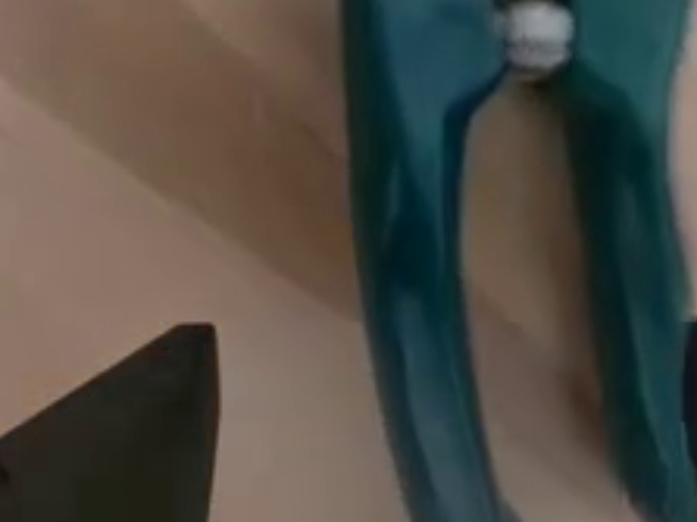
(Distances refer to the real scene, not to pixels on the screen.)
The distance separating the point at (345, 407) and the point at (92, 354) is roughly 3.7cm.
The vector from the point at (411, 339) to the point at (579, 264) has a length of 3.6cm.
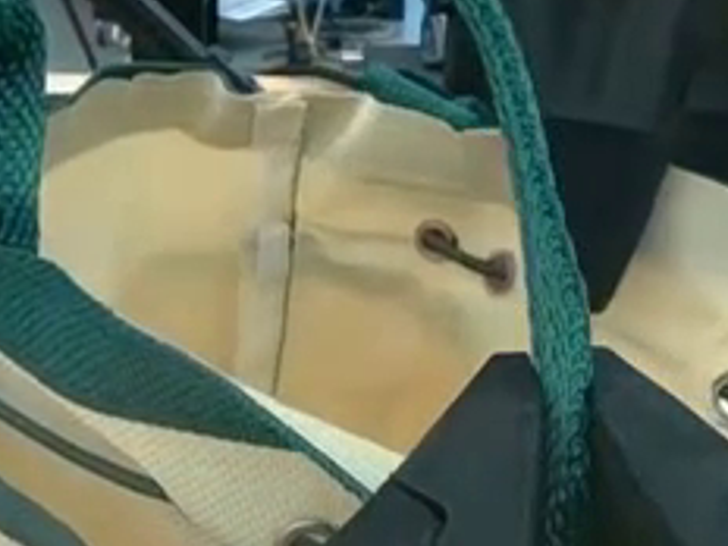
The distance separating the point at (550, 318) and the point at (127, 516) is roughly 6.0cm.
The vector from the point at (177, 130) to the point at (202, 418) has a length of 8.3cm.
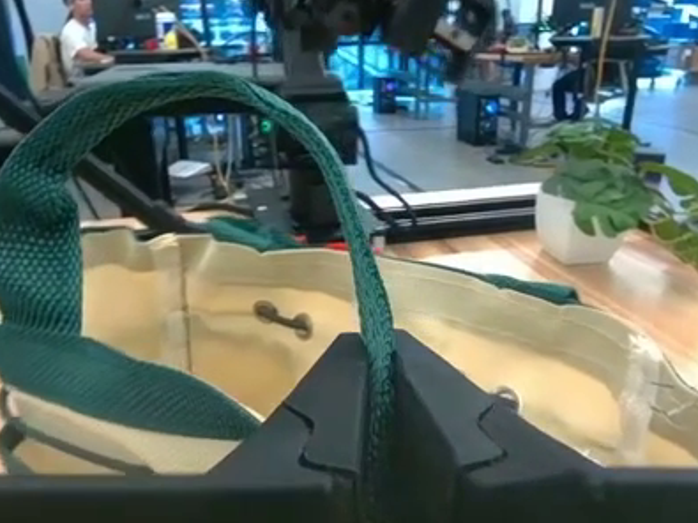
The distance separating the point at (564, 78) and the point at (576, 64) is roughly 22.8cm.
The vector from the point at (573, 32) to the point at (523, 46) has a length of 68.5cm.
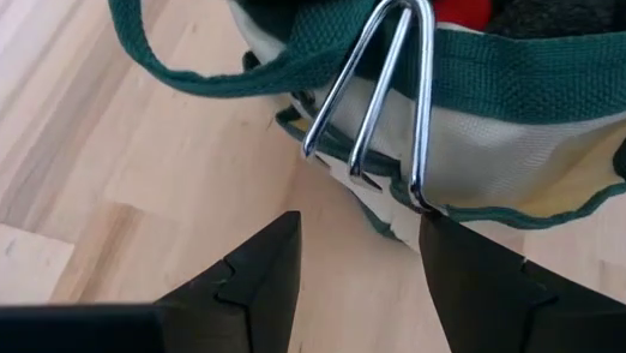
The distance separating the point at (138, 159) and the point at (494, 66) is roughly 18.8cm.
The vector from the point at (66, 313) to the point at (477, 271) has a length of 6.4cm.
